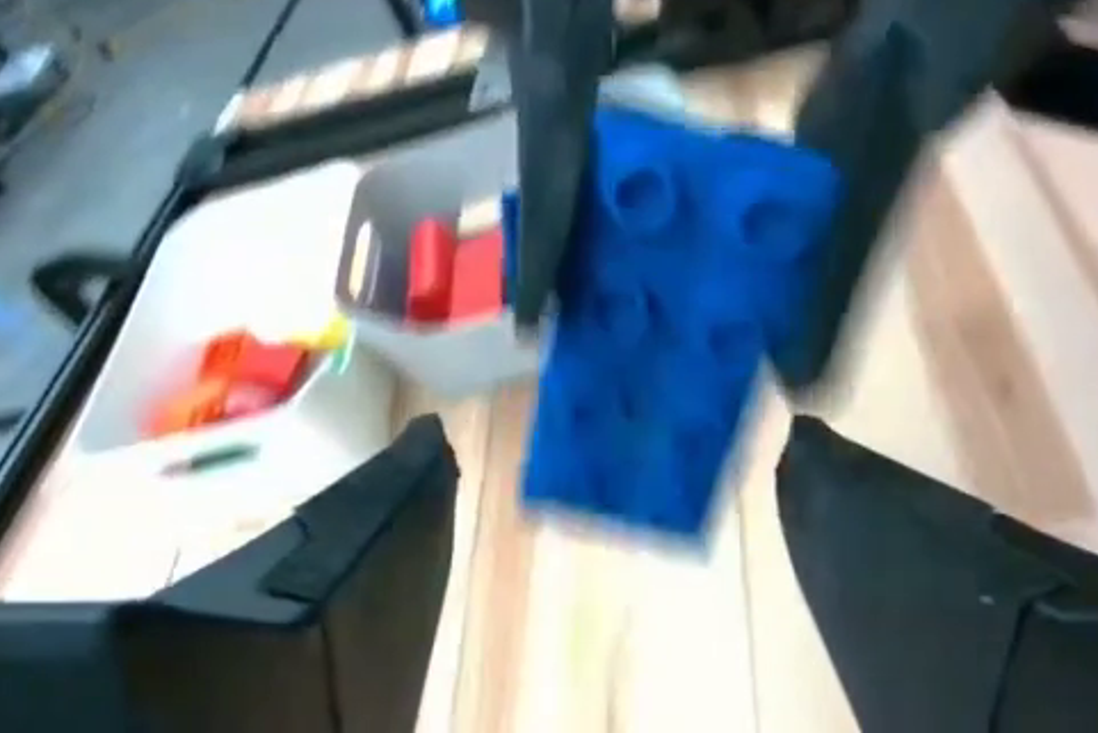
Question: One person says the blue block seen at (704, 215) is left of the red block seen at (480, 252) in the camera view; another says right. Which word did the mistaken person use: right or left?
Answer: left

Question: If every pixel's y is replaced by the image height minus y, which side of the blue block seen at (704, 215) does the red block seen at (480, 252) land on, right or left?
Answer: left

